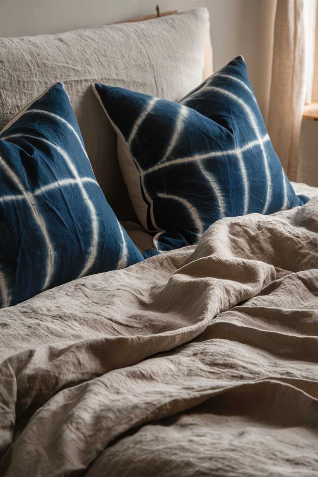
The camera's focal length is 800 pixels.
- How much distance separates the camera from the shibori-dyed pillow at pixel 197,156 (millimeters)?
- About 1942 mm
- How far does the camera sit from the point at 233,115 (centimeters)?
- About 201.8 cm
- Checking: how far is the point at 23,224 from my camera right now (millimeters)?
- About 1604 mm
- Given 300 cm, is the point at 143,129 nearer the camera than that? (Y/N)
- Y
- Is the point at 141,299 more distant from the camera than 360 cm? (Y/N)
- N
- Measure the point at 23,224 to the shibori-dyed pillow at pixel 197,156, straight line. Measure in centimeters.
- About 52.7 cm
